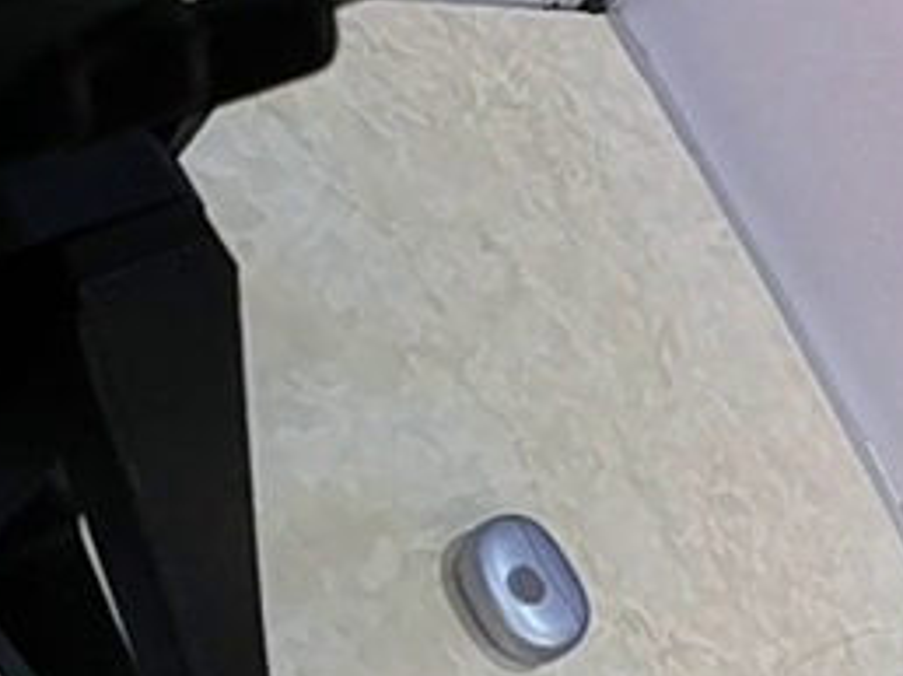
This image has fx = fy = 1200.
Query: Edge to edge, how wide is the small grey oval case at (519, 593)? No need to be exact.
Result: 5 centimetres
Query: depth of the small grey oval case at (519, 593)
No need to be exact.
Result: 46 centimetres
